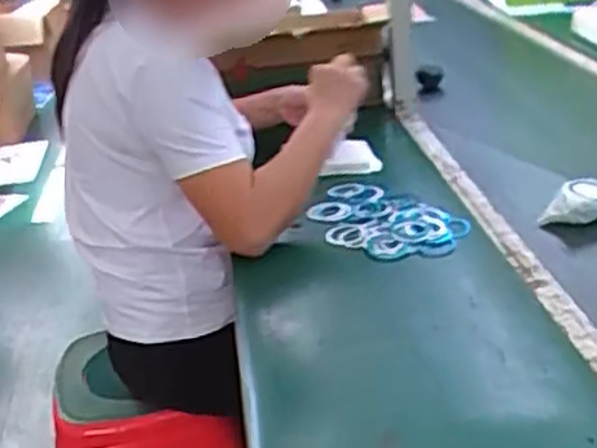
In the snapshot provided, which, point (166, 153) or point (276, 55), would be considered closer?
point (166, 153)

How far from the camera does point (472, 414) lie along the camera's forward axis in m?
0.791

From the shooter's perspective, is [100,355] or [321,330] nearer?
[321,330]

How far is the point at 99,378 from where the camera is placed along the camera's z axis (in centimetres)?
143.2

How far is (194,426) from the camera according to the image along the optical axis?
1.286 metres

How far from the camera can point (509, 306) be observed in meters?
0.941

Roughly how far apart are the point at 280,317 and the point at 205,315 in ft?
0.972

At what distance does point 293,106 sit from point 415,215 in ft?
1.611

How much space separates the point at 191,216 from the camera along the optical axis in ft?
3.978

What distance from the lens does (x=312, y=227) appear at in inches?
48.20

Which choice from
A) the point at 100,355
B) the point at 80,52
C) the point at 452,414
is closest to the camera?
the point at 452,414

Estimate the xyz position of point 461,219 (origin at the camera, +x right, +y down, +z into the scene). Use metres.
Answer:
(0.223, -0.006, 1.123)

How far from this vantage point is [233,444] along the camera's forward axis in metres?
1.285

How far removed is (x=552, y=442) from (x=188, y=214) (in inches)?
25.63

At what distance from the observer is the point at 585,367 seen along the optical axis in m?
0.835

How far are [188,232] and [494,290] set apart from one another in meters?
0.475

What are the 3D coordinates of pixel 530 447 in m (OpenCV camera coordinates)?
(0.206, 0.199, 0.732)

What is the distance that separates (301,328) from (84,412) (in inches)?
20.53

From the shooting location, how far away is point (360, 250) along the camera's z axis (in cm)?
114.3

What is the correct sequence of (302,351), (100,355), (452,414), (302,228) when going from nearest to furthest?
(452,414)
(302,351)
(302,228)
(100,355)

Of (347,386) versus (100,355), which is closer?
(347,386)

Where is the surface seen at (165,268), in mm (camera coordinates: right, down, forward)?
(-197, 66, 1217)

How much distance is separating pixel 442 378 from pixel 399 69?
0.751 meters
